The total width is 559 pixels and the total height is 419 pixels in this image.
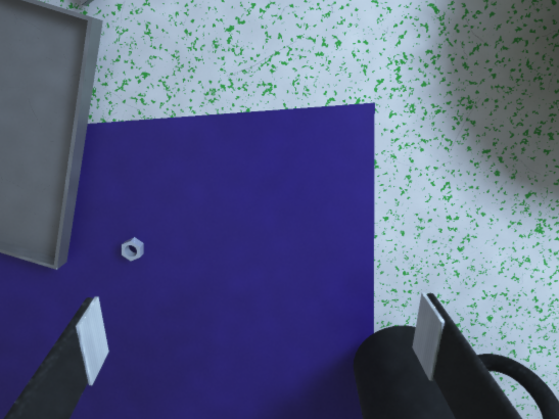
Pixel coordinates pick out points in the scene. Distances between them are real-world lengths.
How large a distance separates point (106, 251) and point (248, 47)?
16.6 centimetres

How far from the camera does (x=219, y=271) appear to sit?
270mm

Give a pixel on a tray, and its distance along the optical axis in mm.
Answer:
[11,118], 241 mm

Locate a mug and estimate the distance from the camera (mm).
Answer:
(420, 403), 212 mm

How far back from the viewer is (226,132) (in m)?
0.24

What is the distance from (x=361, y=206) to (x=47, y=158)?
0.667 ft

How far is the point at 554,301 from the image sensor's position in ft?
0.87

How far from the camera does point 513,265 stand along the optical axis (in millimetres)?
260

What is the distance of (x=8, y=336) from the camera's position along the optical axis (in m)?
0.30

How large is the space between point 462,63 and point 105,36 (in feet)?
0.67

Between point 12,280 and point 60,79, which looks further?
point 12,280

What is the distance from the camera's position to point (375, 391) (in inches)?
9.34

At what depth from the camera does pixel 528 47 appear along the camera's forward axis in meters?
0.22

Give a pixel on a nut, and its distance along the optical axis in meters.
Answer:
(127, 250), 0.265 meters

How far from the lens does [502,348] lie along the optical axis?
0.915 ft

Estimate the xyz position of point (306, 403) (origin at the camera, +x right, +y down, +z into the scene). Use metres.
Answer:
(0.020, 0.146, 0.301)

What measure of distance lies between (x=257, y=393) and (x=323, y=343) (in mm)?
67

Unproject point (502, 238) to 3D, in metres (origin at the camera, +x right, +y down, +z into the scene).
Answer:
(0.140, 0.018, 0.255)
